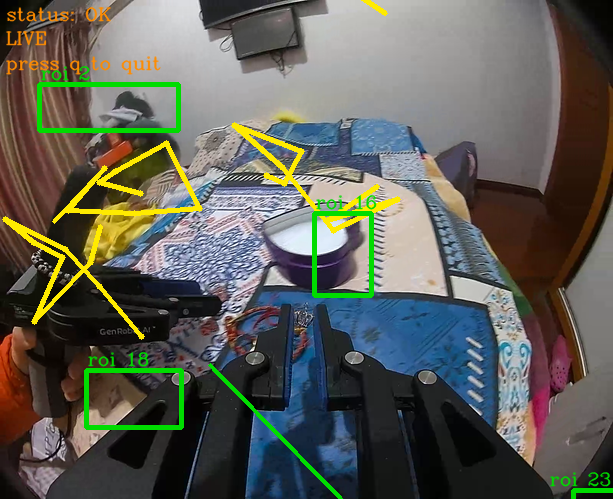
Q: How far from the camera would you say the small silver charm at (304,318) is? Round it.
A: 18cm
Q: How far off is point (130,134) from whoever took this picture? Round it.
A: 120cm
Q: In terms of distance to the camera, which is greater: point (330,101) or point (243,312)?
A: Point (330,101)
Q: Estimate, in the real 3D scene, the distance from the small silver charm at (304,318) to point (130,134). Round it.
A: 181cm
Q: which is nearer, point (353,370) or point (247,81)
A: Point (353,370)
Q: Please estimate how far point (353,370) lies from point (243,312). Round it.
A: 14cm
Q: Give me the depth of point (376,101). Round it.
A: 116cm
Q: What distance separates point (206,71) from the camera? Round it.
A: 115cm
